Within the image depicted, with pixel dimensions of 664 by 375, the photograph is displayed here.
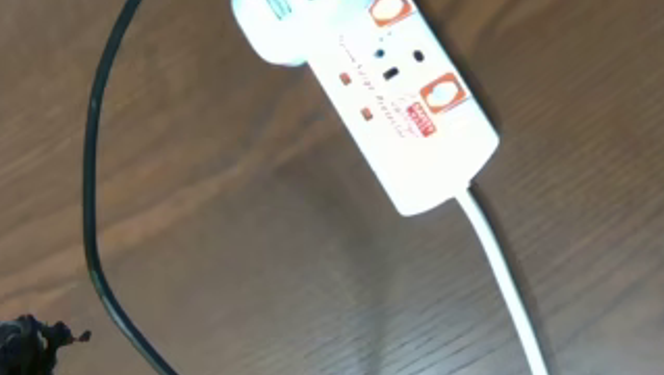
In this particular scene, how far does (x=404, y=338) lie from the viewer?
386 mm

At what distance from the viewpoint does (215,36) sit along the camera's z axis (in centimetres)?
39.8

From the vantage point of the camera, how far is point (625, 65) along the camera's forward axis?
0.346 meters

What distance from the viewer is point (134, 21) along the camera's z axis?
16.10 inches

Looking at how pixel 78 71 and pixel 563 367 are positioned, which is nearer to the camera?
pixel 563 367

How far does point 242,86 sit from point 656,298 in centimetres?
25.5

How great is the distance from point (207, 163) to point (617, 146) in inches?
9.12

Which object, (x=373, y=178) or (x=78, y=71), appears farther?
(x=78, y=71)

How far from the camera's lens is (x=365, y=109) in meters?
0.359

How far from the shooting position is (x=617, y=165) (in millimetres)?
352

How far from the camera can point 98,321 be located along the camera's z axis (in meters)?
0.433

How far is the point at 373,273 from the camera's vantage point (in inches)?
15.28

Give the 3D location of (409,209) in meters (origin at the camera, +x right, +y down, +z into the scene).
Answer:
(0.041, 0.011, 0.359)

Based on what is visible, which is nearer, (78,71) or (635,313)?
(635,313)

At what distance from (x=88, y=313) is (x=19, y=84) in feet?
0.492

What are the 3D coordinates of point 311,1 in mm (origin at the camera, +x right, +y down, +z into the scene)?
(-10, -92, 326)

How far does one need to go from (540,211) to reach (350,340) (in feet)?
0.421

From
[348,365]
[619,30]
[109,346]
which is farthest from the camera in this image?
[109,346]

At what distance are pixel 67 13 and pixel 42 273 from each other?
164 mm

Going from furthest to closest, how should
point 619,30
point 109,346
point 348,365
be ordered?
point 109,346
point 348,365
point 619,30

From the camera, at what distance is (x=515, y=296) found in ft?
1.176

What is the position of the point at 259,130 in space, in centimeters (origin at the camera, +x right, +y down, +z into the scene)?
(-4.2, -3.4, 39.7)

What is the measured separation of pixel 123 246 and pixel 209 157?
7.8 centimetres
